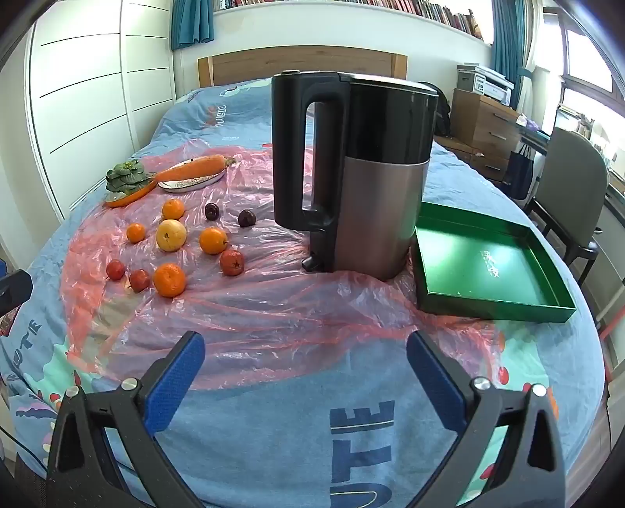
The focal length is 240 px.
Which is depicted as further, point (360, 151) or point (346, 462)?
point (360, 151)

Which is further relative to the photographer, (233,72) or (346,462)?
(233,72)

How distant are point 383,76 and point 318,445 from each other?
6.439 feet

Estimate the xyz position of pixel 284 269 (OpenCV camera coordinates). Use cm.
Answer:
(-2.5, 1.0, 30.0)

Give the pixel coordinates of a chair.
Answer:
(574, 195)

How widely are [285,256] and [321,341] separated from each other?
5.26 inches

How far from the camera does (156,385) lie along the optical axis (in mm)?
63

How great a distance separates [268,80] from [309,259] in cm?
127.8

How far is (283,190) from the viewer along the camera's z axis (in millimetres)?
200

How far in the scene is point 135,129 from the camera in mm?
1068

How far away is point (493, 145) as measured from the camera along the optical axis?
120.9 centimetres

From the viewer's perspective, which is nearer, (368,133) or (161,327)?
(368,133)

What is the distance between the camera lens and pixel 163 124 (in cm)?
100.3

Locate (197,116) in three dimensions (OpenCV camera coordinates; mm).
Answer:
(-570, -775, 1011)

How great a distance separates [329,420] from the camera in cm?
17.5

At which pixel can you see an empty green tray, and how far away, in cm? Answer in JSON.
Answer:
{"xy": [484, 262], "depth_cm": 30.9}

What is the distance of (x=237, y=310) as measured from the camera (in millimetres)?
257

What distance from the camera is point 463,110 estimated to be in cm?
123.8

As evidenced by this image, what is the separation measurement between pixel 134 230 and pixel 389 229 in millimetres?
409
